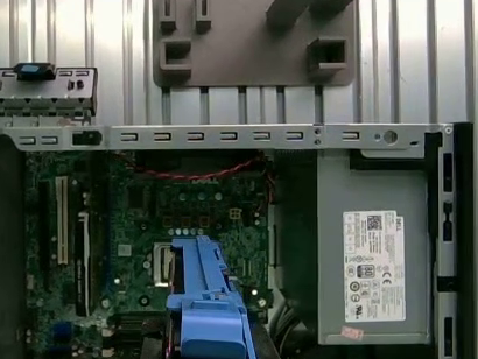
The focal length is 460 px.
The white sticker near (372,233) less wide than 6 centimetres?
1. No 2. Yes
2
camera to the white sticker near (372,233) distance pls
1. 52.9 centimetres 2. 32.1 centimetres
2
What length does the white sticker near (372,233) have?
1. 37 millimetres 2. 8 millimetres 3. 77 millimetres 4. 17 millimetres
3
